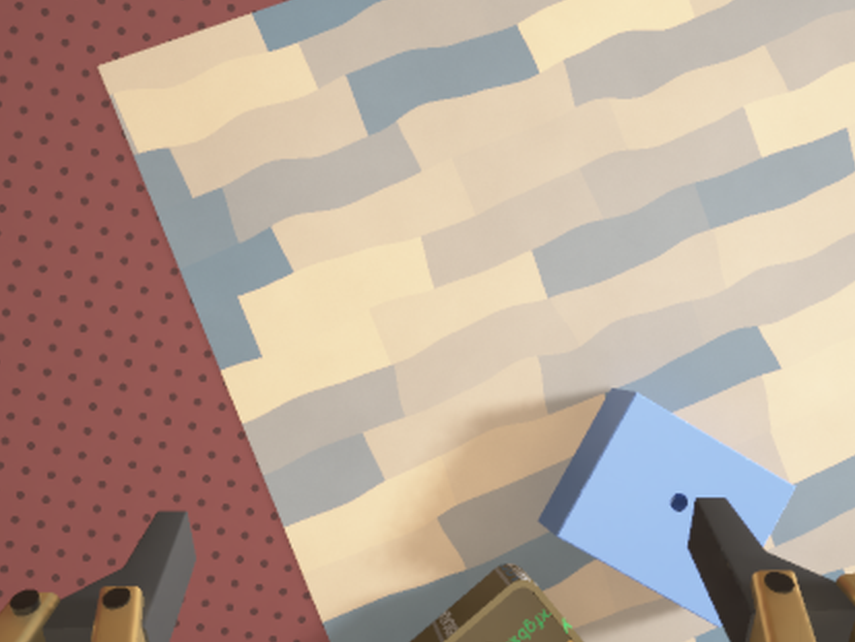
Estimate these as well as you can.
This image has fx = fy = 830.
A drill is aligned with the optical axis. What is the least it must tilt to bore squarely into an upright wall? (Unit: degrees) 82
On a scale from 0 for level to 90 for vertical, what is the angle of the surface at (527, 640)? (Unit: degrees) 0
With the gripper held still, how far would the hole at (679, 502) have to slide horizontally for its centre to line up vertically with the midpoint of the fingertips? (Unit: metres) 0.097
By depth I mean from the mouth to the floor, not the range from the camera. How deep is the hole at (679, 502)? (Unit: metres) 0.010
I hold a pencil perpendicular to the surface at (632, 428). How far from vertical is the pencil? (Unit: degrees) 1
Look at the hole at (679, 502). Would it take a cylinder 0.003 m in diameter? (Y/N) Y
